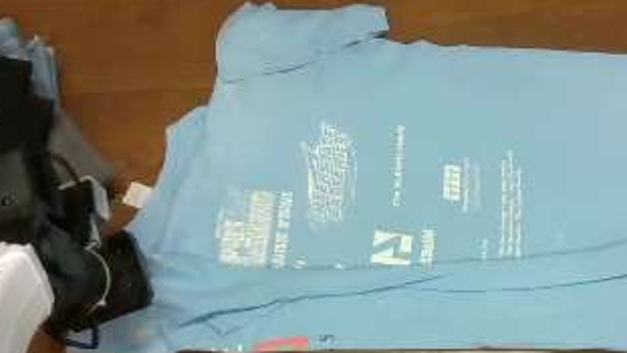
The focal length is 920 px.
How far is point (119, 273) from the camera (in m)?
0.81
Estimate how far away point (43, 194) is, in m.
0.73
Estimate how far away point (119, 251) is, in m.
0.82
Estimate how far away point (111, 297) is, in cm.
80.7
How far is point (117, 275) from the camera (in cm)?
81.4
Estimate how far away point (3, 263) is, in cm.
59.4
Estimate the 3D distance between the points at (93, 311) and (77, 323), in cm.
3.0
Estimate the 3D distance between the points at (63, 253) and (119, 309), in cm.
14.5
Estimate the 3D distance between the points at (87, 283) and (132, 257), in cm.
6.5
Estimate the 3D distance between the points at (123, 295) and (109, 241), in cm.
5.1
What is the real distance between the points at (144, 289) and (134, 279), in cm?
1.3
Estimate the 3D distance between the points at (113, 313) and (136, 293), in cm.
2.8
